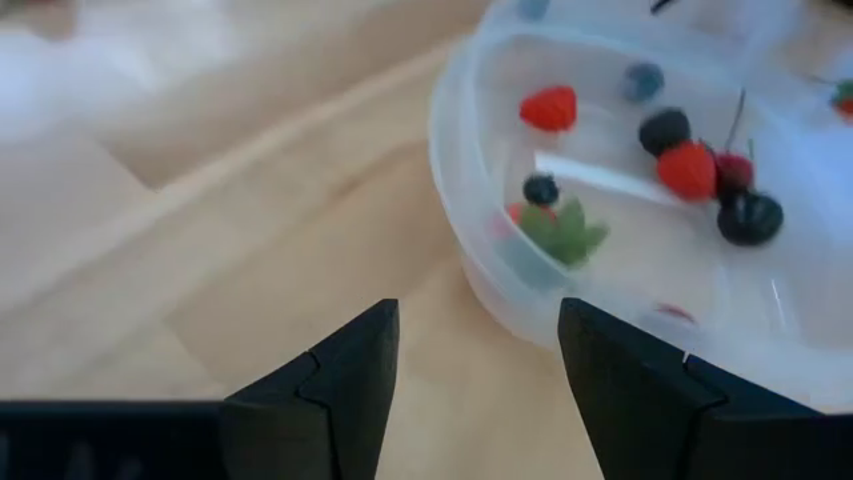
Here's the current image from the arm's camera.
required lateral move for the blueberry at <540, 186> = right
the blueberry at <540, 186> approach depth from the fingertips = 9.6 centimeters
